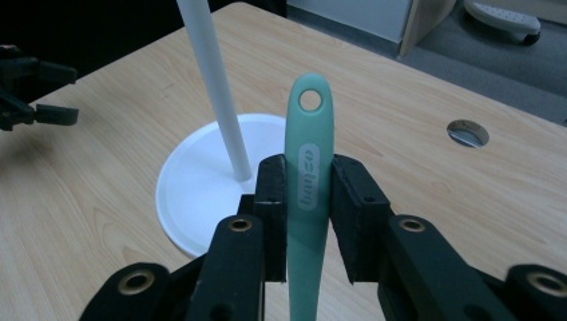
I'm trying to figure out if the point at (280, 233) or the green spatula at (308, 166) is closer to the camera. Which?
point at (280, 233)
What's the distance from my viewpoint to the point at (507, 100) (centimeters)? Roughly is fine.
124
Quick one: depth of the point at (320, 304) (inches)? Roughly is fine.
10
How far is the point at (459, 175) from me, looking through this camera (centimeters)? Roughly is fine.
33
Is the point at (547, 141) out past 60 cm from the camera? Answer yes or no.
no
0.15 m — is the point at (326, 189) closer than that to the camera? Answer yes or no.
yes
